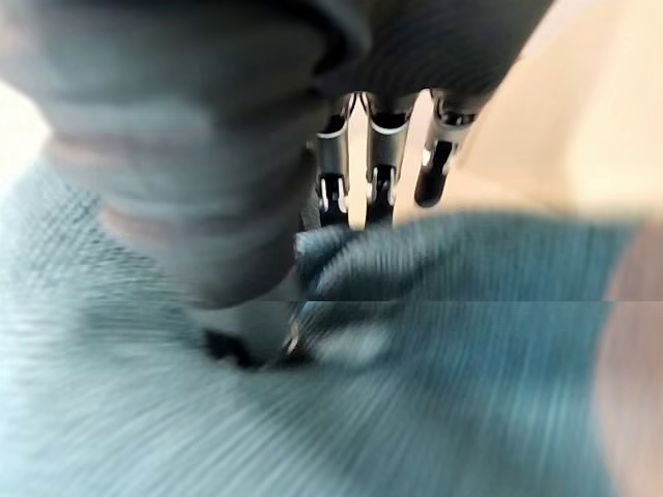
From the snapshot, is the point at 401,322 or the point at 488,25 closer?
the point at 488,25

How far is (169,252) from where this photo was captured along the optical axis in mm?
104

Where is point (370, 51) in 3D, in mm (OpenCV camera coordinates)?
(11, -42, 64)

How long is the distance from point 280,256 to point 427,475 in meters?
0.077

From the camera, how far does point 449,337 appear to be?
101 mm

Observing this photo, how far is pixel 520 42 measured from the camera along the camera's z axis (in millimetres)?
68

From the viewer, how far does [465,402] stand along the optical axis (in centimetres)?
9.1

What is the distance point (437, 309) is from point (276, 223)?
58 millimetres

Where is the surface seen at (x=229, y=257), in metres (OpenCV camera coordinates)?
(-0.029, -0.003, 0.107)

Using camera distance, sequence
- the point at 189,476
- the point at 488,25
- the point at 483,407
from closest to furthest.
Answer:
the point at 488,25, the point at 483,407, the point at 189,476

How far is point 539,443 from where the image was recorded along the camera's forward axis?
9.1 centimetres

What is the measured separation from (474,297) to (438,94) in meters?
0.064

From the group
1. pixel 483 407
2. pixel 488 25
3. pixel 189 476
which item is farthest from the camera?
pixel 189 476

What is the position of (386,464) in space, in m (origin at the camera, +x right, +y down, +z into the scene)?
(0.016, 0.045, 0.073)

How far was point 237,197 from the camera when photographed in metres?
0.062

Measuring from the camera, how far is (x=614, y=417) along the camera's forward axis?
108 millimetres

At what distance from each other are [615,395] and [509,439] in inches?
2.28

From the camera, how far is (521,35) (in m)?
0.065

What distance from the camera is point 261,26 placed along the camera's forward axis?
4.4 centimetres

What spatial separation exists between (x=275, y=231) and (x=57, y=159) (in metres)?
0.056

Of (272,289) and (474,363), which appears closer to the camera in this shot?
(474,363)

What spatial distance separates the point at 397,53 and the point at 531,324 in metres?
0.095
